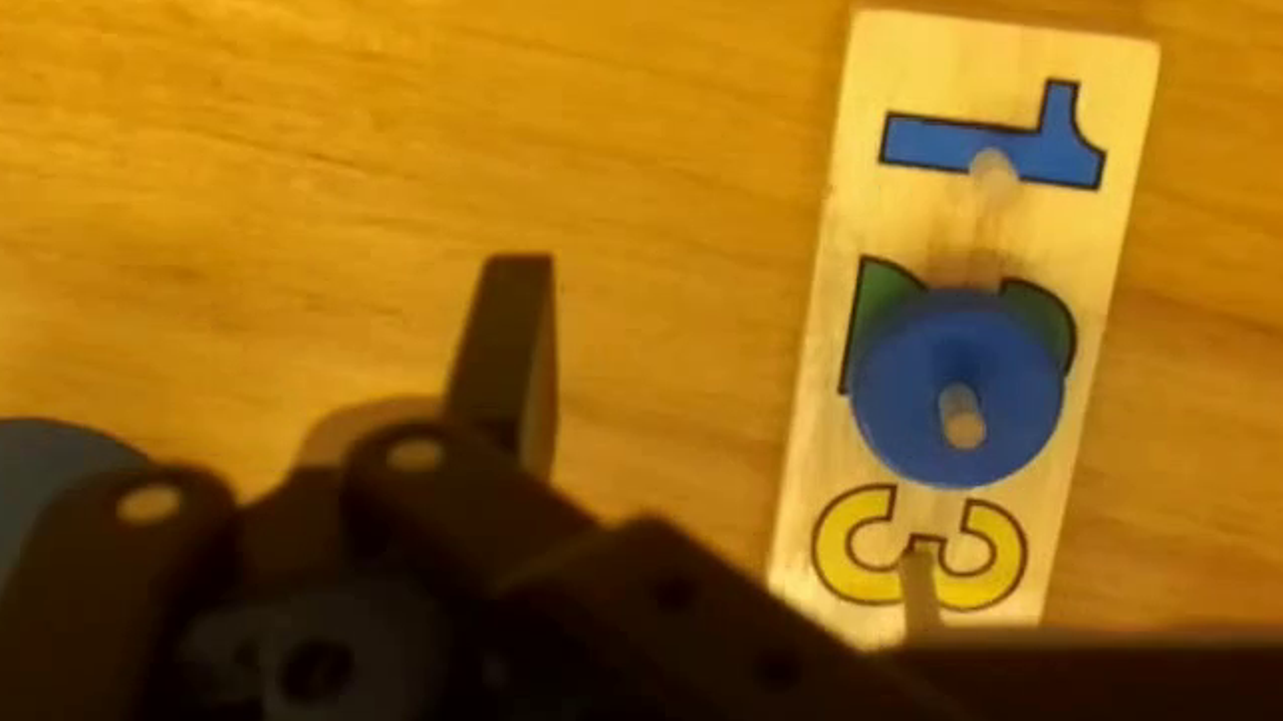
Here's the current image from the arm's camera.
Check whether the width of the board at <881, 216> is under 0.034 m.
No.

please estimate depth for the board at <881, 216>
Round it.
0.26 m.

